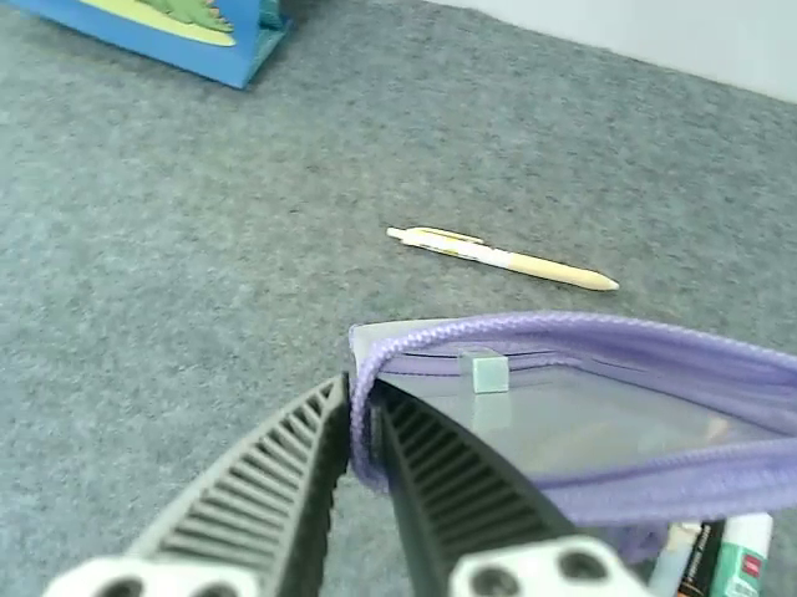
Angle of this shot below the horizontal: 63 degrees
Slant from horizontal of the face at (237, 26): 57 degrees
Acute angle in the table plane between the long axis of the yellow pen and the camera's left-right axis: 14 degrees
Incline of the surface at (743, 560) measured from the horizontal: 22 degrees
